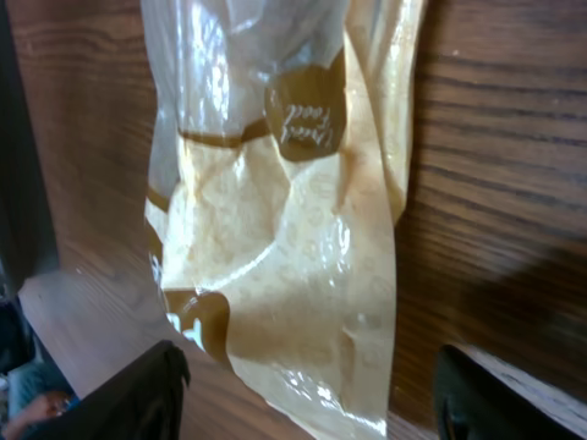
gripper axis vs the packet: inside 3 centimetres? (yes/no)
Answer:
No
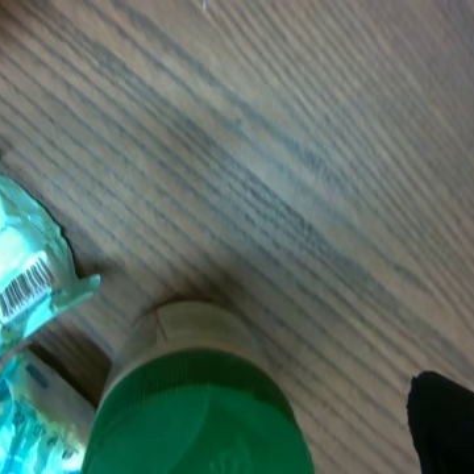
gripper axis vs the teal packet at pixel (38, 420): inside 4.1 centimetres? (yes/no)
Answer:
No
